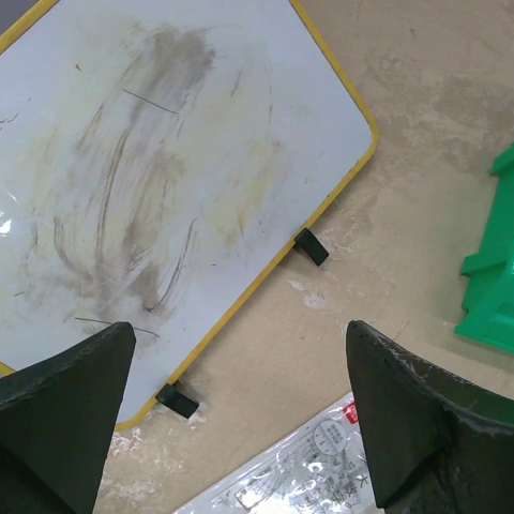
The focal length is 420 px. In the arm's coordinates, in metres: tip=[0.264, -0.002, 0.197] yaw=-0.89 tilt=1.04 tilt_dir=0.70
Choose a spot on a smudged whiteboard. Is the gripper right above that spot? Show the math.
Smudged whiteboard: at (131, 165)
Where the gripper would land: (255, 340)
Gap right in the picture: about -0.073 m
Gap up in the picture: about 0.103 m
Picture right, in the arm's axes = (cos(yaw), sin(yaw)) = (cos(-0.89), sin(-0.89)) = (0.629, -0.777)
Picture up, in the arm's axes = (-sin(yaw), cos(yaw)) = (0.777, 0.629)
Move = gap right * picture right + gap up * picture up = -0.073 * (0.629, -0.777) + 0.103 * (0.777, 0.629) = (0.034, 0.122) m
Goal = tip + move = (0.264, -0.002) + (0.034, 0.122) = (0.298, 0.120) m
Distance to move = sqrt(0.034^2 + 0.122^2) = 0.127 m
Lined up (within 0.02 m)? 0.127 >= 0.02, so no
